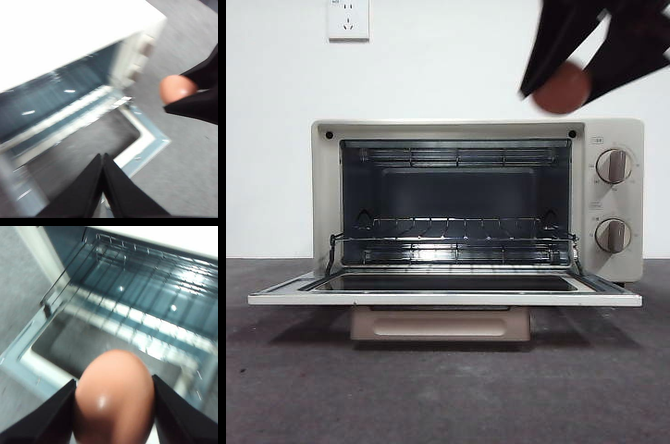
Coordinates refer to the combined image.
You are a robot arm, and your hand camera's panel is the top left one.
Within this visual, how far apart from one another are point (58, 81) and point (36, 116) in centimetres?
10.1

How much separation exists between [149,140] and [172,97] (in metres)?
0.205

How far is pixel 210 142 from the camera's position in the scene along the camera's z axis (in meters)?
0.495

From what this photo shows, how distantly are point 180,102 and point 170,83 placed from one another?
0.027 meters

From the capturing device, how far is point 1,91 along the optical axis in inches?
8.97

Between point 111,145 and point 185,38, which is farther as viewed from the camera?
point 185,38

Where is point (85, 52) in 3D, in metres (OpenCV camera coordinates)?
(-0.032, -0.078, 0.282)

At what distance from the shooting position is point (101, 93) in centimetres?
45.3

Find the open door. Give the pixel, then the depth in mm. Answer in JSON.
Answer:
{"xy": [144, 146], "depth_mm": 410}

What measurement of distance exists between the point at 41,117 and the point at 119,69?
18.4 cm

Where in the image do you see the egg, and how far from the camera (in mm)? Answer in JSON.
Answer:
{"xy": [178, 88], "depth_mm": 229}

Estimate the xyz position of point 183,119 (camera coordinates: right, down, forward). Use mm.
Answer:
(185, 25, 518)

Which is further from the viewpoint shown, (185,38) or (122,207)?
(185,38)

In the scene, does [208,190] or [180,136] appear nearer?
[208,190]

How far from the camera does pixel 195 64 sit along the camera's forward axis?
64.0 centimetres

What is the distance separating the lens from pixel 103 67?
448 millimetres

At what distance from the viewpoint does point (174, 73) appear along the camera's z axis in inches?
23.60

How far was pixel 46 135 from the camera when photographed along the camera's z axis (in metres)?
0.389

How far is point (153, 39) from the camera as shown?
1.273 ft
